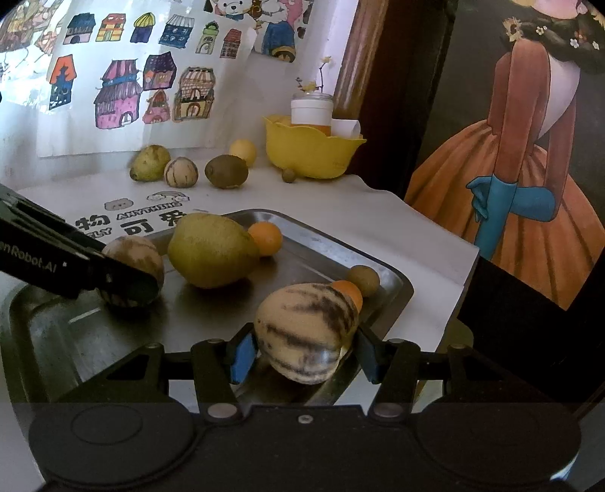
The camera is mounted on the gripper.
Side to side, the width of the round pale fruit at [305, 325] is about 43 mm.
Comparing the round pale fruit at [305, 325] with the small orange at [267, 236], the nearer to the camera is the round pale fruit.
